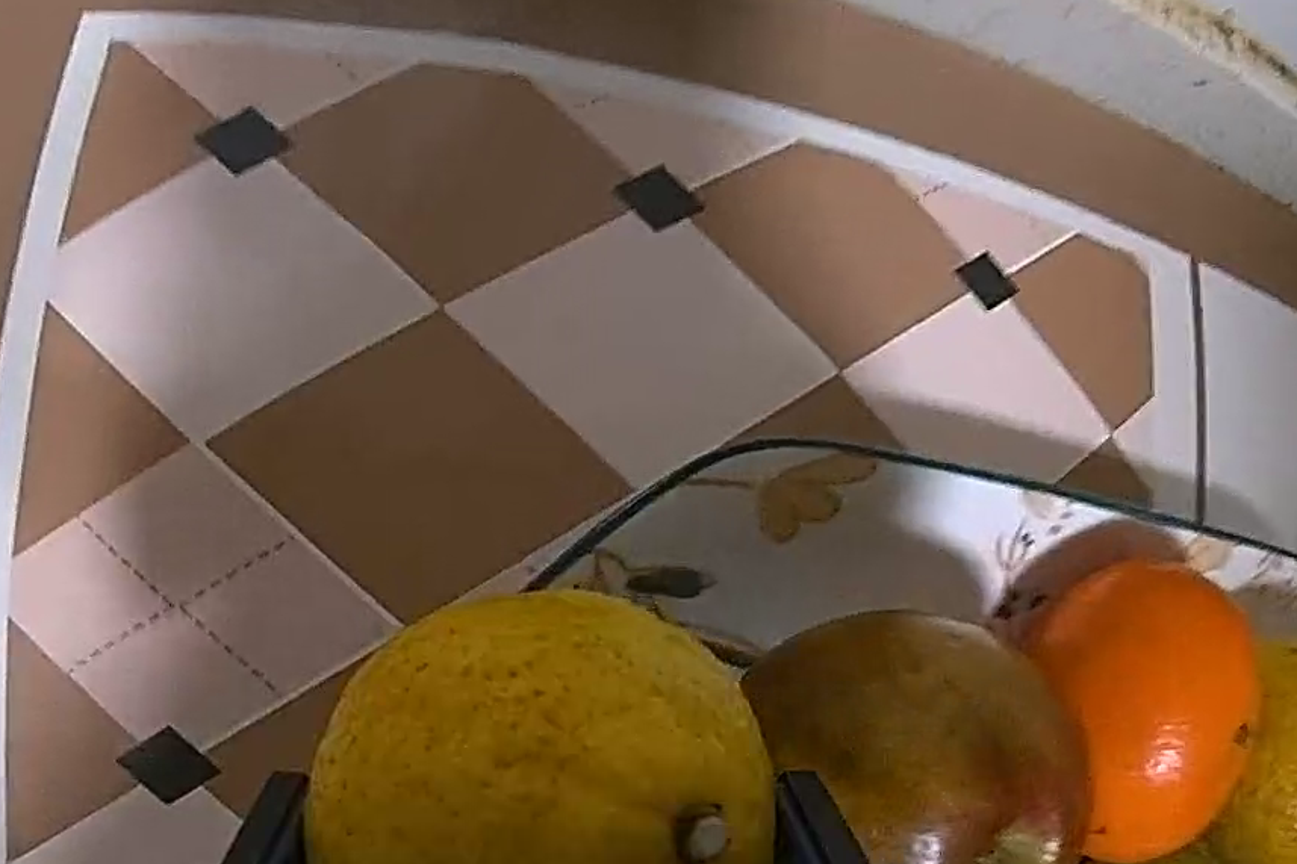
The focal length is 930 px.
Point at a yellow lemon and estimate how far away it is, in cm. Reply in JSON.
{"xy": [544, 786], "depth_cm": 8.8}
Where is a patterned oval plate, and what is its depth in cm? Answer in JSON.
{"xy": [762, 539], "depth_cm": 16.4}
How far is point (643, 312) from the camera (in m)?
0.177
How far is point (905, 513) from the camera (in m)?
0.165
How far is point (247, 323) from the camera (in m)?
0.162
